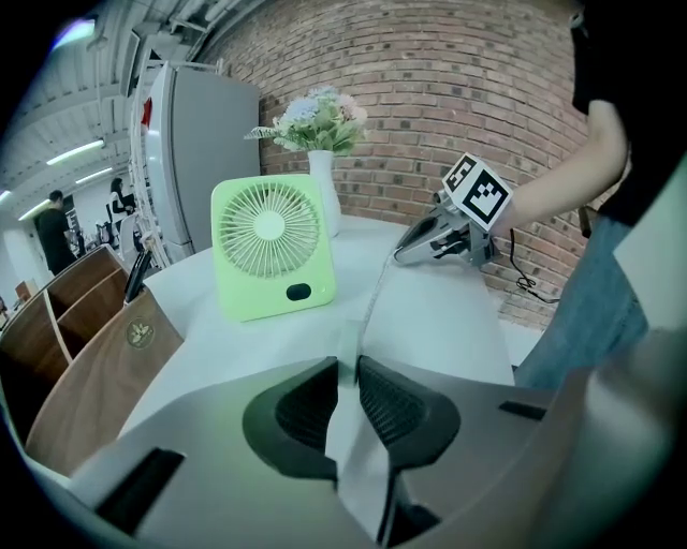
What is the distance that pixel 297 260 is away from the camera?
0.578 feet

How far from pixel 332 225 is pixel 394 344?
31.3cm

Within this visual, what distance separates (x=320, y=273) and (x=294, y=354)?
0.091 meters

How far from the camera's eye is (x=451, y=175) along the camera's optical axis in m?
0.193

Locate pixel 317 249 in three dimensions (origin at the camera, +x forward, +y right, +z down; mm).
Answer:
(184, -34, -32)

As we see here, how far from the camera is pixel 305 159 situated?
28.77 inches

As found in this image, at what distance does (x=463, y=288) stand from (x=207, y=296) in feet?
1.309

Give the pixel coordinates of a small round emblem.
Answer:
(141, 335)

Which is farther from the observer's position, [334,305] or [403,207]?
[403,207]

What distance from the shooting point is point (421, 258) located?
0.808 ft

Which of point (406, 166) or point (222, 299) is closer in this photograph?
point (222, 299)

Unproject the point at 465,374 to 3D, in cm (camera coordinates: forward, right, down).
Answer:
(11.8, 11.1, 9.2)

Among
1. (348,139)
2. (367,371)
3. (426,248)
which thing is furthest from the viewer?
(348,139)

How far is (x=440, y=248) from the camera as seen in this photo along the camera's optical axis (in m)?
0.221

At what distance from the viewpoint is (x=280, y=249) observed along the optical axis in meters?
0.169

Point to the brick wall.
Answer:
(452, 86)

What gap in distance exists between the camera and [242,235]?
6.07 inches

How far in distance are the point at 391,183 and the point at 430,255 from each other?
0.557m

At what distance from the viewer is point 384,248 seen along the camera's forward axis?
364 millimetres
